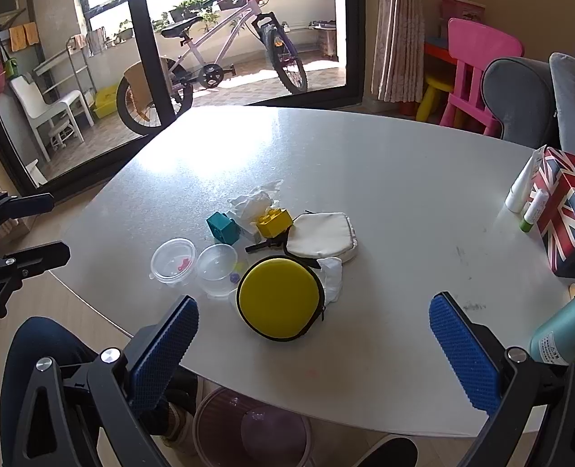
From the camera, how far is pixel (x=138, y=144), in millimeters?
Around 1312mm
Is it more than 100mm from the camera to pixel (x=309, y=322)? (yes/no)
Yes
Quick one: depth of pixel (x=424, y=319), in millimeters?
Around 244mm
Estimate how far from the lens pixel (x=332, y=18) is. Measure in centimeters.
Around 201.1cm
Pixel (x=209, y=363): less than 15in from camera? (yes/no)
Yes
